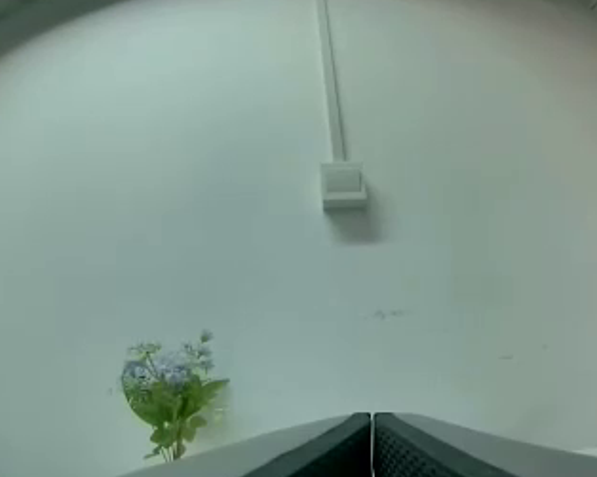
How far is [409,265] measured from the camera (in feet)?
1.748

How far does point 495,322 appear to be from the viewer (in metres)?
0.487

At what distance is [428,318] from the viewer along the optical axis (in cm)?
50.1

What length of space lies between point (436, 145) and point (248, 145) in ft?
1.380

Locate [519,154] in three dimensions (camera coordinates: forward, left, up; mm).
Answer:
(594, -553, 236)

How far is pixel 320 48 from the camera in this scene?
69.9 centimetres

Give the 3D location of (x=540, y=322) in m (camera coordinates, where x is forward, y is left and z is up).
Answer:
(0.476, -0.534, -0.179)

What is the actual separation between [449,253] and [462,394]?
294 mm

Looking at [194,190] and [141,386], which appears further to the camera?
[194,190]

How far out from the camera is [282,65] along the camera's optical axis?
0.686 m

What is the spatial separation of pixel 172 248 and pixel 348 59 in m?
0.611

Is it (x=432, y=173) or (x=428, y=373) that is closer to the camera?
(x=428, y=373)

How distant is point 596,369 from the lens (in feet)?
1.393

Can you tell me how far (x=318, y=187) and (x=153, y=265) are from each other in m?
0.363

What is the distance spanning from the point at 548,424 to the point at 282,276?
2.256 ft

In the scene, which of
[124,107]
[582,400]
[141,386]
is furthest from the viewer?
[124,107]

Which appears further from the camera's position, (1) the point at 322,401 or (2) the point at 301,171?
(2) the point at 301,171

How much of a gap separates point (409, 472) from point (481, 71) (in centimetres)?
96.6

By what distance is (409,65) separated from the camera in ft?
2.224

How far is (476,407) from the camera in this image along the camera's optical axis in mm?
439

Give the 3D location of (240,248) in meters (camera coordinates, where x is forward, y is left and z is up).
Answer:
(0.560, 0.111, -0.017)

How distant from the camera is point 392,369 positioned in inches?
18.82

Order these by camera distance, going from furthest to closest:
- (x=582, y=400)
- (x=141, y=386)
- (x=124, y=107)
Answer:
1. (x=124, y=107)
2. (x=582, y=400)
3. (x=141, y=386)
